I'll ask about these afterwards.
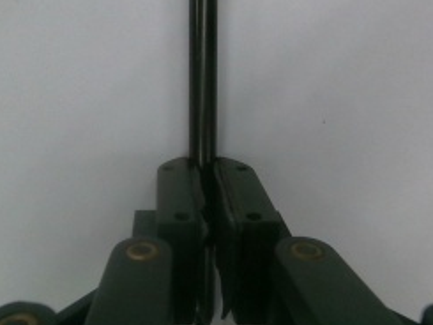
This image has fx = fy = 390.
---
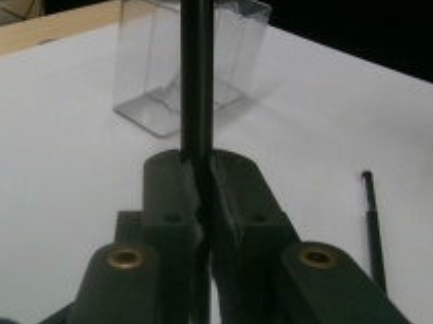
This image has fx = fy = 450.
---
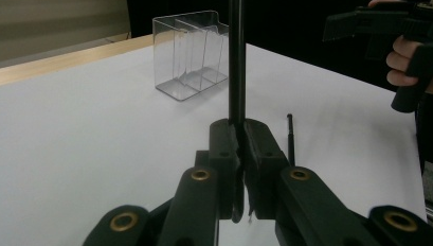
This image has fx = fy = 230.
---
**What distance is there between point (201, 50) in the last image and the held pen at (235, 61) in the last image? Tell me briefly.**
That's roughly 0.239 meters.

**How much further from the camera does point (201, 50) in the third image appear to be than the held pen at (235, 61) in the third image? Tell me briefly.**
0.225 meters more distance.

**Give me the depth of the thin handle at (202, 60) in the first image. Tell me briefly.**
The thin handle at (202, 60) in the first image sits about 0.099 meters away.

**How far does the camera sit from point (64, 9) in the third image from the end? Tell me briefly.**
The camera is 0.101 meters from point (64, 9) in the third image from the end.

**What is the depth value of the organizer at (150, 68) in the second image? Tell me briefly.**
It's about 0.324 meters away.

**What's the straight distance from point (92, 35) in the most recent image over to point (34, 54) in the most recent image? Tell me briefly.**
That's roughly 0.359 meters.

